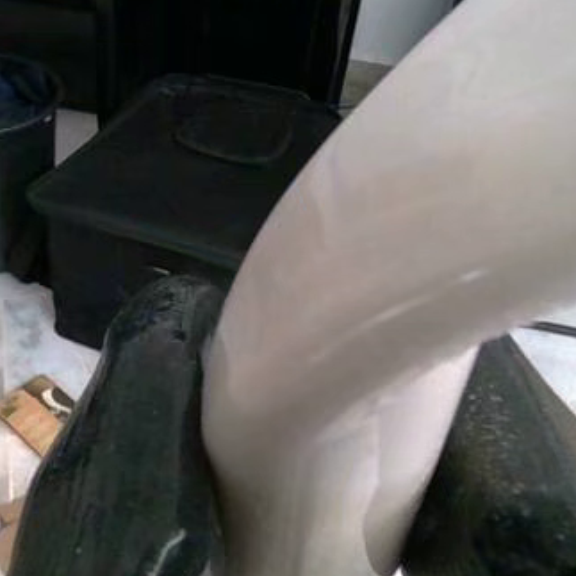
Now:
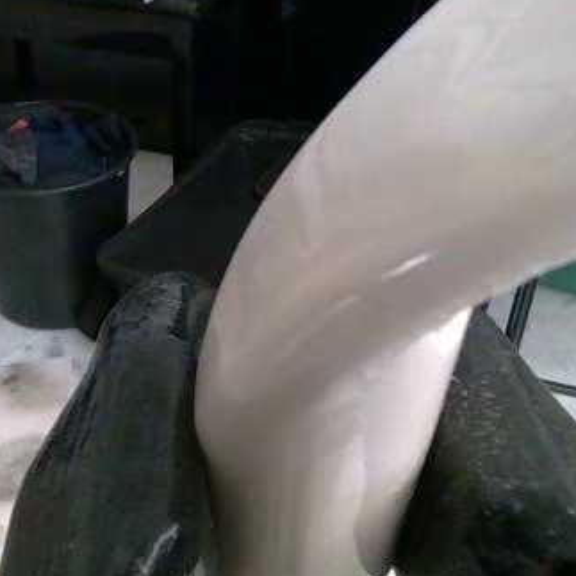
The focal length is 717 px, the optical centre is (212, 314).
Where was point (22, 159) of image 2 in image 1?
out of view
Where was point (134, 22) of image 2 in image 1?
out of view
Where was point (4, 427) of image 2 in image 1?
out of view
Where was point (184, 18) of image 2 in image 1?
out of view
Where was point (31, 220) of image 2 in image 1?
out of view
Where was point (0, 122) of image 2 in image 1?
out of view
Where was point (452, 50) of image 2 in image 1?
on the gripper
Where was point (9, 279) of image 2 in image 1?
out of view
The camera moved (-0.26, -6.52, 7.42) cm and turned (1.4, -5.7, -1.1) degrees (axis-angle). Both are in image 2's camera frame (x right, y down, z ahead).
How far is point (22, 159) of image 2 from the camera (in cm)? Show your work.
Match in image 1: out of view, so can't triangulate
Depth by eye ≈ 94.0 cm
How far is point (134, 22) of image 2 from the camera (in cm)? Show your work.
Match in image 1: out of view, so can't triangulate
Depth by eye ≈ 95.0 cm
